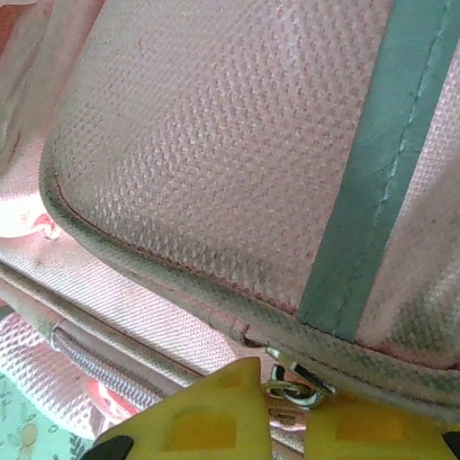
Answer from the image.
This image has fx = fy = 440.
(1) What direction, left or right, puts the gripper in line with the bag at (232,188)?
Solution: Left, I think.
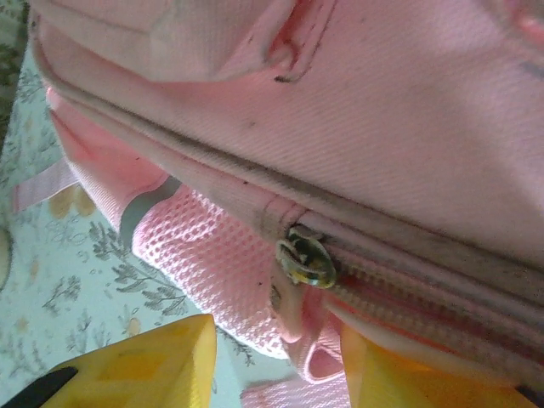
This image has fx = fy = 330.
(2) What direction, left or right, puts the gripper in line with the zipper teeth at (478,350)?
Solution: Right, I think.
